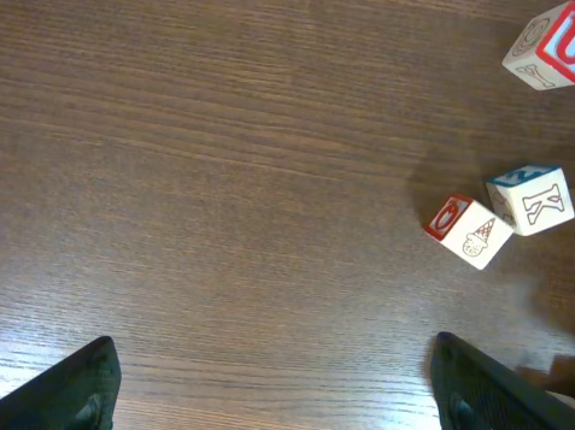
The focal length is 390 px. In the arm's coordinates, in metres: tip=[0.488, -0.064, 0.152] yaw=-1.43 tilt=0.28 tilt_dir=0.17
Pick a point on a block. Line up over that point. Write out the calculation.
Block: pixel (564, 40)
Spot straight below the gripper: (279, 228)
Error right in the image ≈ 0.145 m
Error up in the image ≈ 0.106 m
Image right, in the arm's axes = (cos(yaw), sin(yaw)) = (cos(-1.43), sin(-1.43)) = (0.140, -0.990)
Image up, in the arm's axes = (-sin(yaw), cos(yaw)) = (0.990, 0.140)
Move = error right * image right + error up * image up = 0.145 * (0.140, -0.990) + 0.106 * (0.990, 0.140) = (0.125, -0.129) m
New position = tip + move = (0.488, -0.064) + (0.125, -0.129) = (0.613, -0.193) m
Length of the move = sqrt(0.125^2 + (-0.129)^2) = 0.180 m
Already lined up (within 0.02 m)? 0.180 >= 0.02, so no
